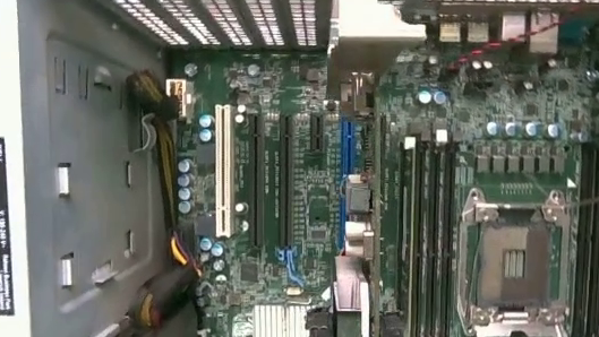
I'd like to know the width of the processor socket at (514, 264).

Roughly 77 millimeters.

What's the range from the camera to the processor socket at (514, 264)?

Roughly 306 millimeters.

